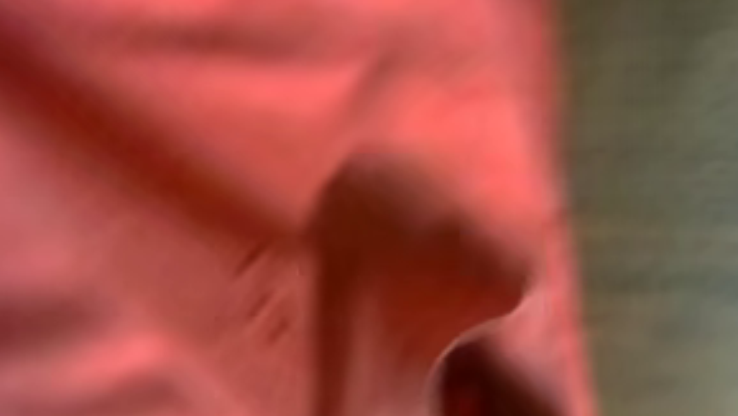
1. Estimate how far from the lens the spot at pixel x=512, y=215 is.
15.3cm
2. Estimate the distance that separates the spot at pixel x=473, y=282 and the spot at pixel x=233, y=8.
6.4cm
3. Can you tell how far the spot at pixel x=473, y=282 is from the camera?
16.0cm
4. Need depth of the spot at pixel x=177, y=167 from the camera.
17.1cm
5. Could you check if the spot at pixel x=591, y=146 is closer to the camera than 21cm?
Yes
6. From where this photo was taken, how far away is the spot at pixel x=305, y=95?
15.3cm
